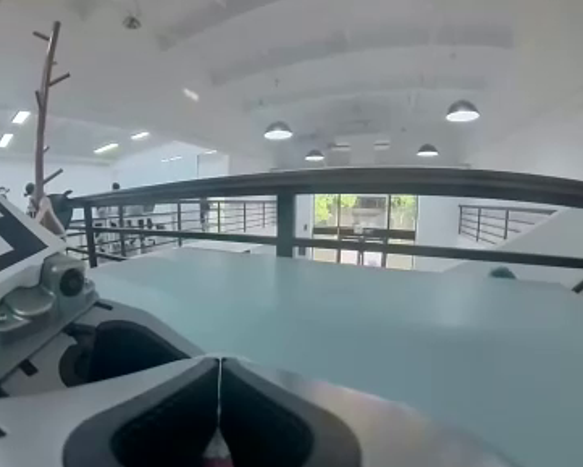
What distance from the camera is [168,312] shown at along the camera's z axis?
369mm

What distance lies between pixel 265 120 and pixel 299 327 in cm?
598.3

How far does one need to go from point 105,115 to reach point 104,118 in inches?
2.95

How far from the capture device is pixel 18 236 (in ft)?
0.310

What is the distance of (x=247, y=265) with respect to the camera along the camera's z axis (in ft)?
2.258

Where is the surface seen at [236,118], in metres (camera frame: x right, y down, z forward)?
(-1.207, -2.761, 5.462)

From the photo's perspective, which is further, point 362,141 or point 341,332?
point 362,141

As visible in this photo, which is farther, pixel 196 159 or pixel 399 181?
pixel 196 159

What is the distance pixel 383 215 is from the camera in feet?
19.796

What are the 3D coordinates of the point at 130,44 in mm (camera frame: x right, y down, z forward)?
(-2276, -3012, 2684)

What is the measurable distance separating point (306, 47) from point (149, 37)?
98.47 inches

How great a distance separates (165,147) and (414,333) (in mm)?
7105

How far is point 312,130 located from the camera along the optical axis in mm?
5836

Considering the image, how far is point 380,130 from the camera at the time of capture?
5573mm

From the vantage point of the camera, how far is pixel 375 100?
15.969ft

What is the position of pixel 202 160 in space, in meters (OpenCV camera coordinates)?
(-2.251, -1.940, 5.961)

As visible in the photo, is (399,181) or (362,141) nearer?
(399,181)

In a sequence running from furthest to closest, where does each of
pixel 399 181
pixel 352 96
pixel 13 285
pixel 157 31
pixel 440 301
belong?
pixel 352 96 → pixel 157 31 → pixel 399 181 → pixel 440 301 → pixel 13 285

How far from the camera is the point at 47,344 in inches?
3.27

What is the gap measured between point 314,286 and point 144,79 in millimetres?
4898

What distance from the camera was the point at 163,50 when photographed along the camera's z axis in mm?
3103

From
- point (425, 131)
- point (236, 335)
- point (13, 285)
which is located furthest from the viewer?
point (425, 131)

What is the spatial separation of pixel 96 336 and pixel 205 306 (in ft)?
0.989
